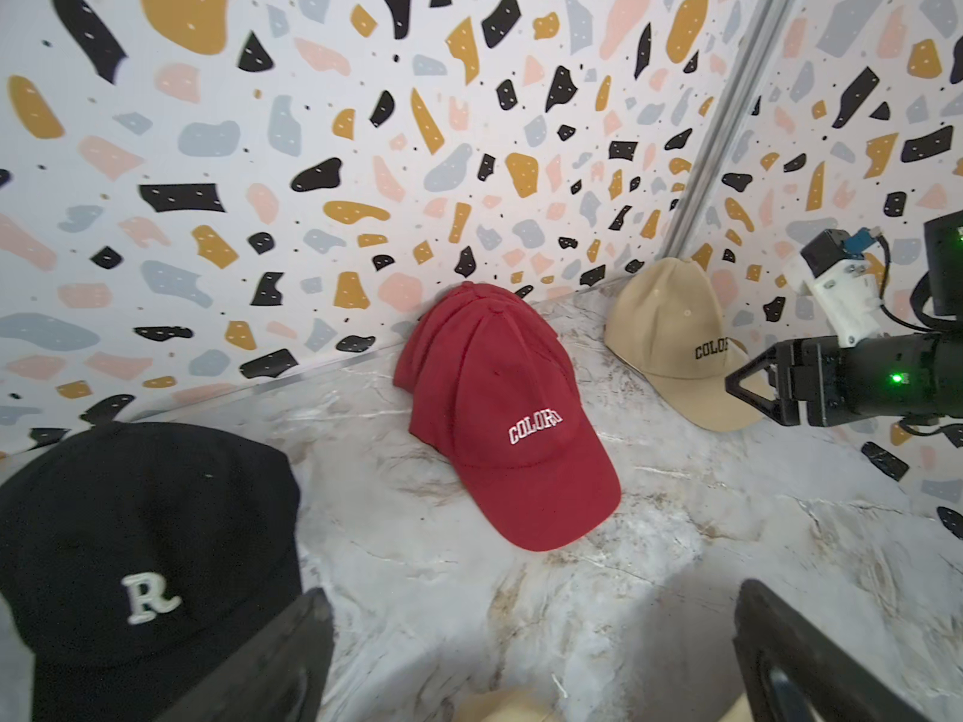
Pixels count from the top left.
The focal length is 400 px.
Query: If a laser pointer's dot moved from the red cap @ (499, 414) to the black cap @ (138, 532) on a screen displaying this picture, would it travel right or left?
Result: left
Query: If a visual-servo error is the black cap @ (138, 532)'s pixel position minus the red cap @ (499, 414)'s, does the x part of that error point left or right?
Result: left
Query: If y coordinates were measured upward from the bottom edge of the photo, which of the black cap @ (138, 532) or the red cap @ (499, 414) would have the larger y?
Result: the red cap
